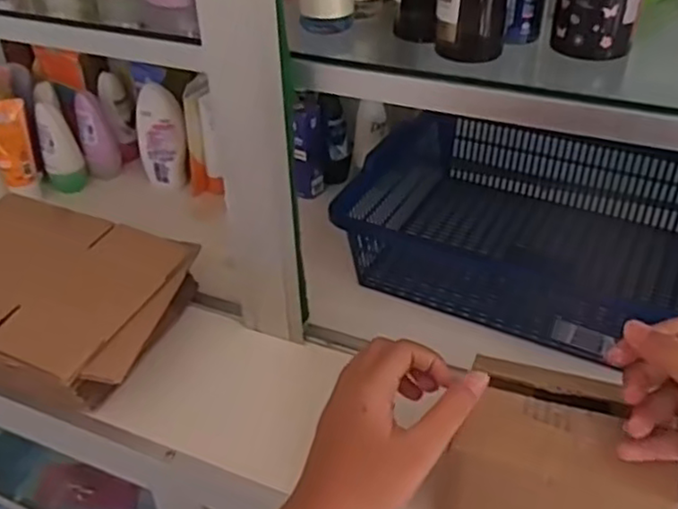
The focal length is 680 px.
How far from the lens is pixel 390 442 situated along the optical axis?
0.390 m

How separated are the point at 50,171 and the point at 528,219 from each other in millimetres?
551

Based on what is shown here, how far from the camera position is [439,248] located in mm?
697

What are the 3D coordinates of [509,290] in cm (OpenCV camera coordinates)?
(16.3, 3.4, 64.5)

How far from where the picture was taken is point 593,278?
0.657 meters

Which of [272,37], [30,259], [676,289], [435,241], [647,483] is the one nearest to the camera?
[647,483]

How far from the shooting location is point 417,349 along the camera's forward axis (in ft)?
1.433

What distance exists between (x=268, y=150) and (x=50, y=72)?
0.513 m

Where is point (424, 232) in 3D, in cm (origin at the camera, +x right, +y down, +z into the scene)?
(9.1, -2.4, 72.0)

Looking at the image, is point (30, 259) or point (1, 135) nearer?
point (30, 259)

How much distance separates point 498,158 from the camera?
2.551ft

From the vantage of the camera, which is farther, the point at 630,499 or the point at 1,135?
the point at 1,135

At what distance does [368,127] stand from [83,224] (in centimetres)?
31.7

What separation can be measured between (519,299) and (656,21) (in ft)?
1.088

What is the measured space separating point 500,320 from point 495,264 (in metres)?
0.084

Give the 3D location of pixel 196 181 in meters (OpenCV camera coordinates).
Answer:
(-0.165, -0.086, 0.785)

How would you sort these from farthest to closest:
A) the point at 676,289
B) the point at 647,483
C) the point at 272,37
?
1. the point at 676,289
2. the point at 272,37
3. the point at 647,483

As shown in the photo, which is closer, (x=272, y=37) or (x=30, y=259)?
(x=272, y=37)

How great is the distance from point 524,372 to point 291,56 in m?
0.264

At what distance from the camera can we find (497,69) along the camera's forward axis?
475mm

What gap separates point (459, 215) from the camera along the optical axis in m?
0.748

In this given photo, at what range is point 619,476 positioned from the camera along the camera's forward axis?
0.387 metres

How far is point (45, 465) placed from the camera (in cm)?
102.9
